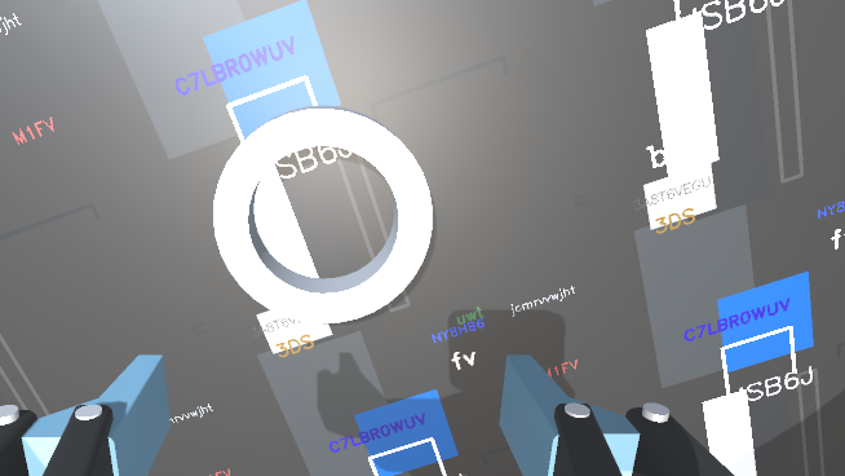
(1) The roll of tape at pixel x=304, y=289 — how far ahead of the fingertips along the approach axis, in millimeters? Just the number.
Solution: 178
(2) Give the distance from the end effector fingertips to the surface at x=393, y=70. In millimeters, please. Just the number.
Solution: 214
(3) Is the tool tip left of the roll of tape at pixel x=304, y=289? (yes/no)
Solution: No.
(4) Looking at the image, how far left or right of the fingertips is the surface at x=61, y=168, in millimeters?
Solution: 143 to the left
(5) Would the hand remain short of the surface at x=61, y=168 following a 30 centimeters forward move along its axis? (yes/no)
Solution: No.
